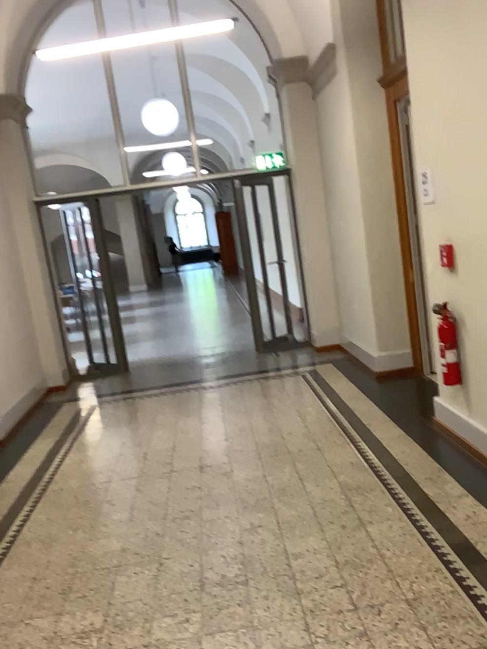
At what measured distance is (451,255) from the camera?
14.9ft

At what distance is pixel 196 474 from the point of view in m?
4.91

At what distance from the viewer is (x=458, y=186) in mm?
4269

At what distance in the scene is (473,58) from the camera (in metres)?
3.81

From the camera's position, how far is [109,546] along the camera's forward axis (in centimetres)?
392

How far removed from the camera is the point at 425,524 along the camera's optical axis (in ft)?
11.9

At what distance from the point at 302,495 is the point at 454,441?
1122mm

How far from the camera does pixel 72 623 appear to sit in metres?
3.14

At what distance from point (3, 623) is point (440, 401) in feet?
9.57

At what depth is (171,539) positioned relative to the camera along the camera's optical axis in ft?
12.8

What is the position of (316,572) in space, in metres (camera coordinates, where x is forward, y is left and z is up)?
(3.29, -0.32, -1.07)

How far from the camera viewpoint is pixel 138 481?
4.91 metres

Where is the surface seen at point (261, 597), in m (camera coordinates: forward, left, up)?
(3.12, -0.08, -1.12)

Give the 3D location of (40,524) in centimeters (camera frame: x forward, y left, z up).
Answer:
(437, 115, -114)
